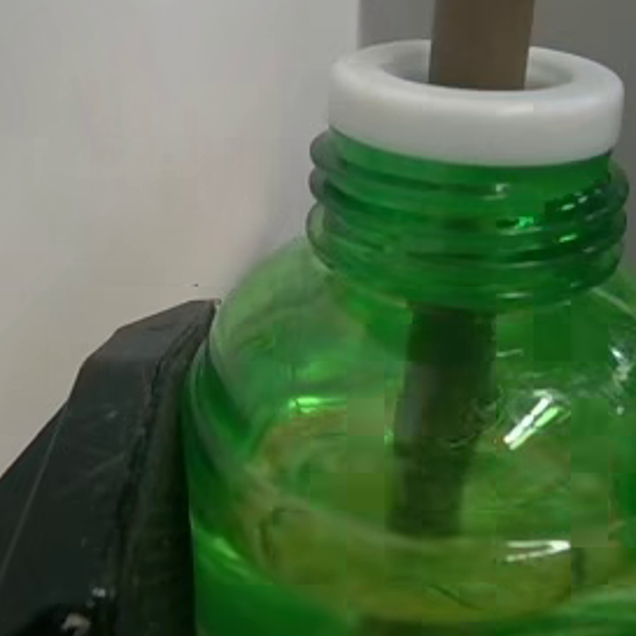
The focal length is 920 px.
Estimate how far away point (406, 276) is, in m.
0.067
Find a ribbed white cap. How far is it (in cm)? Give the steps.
Pixel: (385, 103)
Edge pixels: (329, 93), (619, 115)
Span in pixels = √((619 - 329)² + (115 - 93)²) = 291 px
Physical span ≈ 2.1 cm
Depth = focal length × physical span / span in pixels = 920 × 2.1 / 291 = 6.6 cm
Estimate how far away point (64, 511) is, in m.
0.062
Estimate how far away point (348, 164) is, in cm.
6.7
